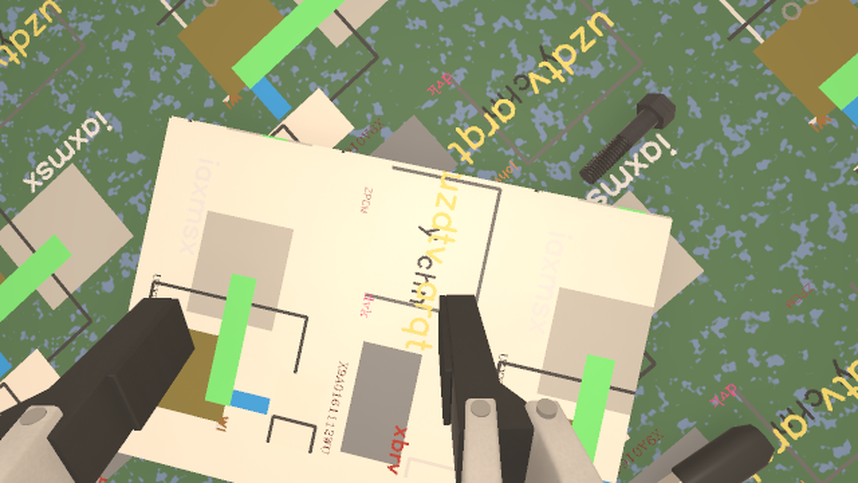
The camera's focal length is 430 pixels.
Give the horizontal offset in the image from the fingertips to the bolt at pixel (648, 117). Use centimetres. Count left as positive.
-12.5
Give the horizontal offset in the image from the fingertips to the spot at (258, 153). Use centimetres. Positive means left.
3.0
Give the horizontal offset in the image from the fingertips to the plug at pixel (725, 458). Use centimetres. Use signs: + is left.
-15.1
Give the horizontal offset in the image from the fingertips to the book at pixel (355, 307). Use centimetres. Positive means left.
-1.0
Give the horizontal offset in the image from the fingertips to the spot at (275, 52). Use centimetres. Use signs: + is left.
2.6
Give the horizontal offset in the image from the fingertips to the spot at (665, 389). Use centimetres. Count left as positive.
-13.5
